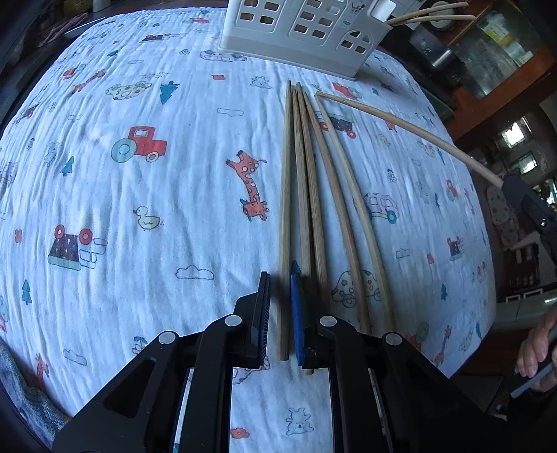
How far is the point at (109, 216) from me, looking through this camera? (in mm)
The point at (109, 216) sits about 104 millimeters away.
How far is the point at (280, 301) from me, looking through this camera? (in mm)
The point at (280, 301) sits about 124 millimeters away.
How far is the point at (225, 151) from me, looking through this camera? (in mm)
The point at (225, 151) sits about 143 millimeters away.
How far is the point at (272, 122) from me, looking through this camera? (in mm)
The point at (272, 122) sits about 164 millimeters away.
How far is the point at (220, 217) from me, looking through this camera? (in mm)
The point at (220, 217) sits about 129 millimeters away.
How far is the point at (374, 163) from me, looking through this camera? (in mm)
The point at (374, 163) sits about 189 millimeters away.
